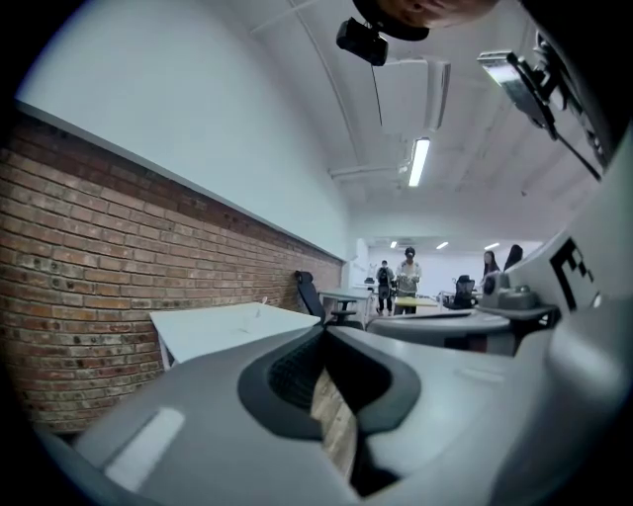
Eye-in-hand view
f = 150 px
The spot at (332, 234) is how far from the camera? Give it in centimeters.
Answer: approx. 255.7 centimeters
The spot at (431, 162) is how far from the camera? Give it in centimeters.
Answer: approx. 223.8 centimeters
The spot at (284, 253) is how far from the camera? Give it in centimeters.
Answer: approx. 153.6 centimeters
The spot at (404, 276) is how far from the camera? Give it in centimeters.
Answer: approx. 240.4 centimeters
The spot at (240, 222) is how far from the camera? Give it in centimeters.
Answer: approx. 102.0 centimeters
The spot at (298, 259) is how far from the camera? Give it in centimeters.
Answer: approx. 178.5 centimeters
